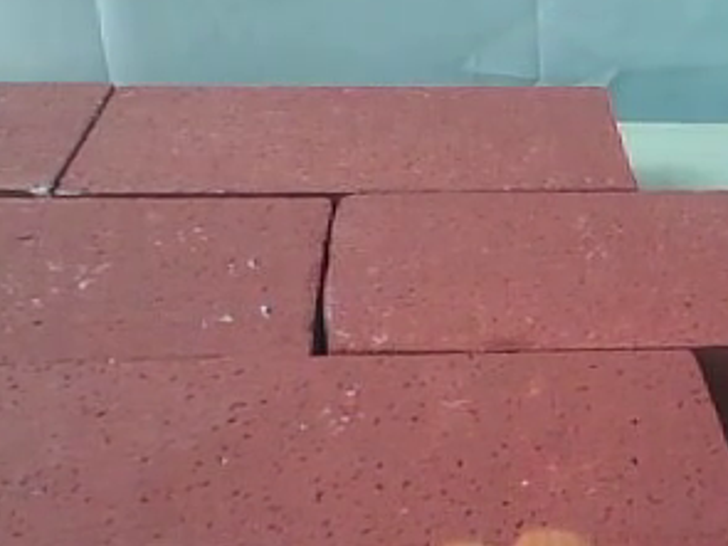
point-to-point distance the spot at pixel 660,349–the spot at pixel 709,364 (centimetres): 1.9
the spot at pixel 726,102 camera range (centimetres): 72.2
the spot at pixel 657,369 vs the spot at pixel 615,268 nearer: spot at pixel 657,369
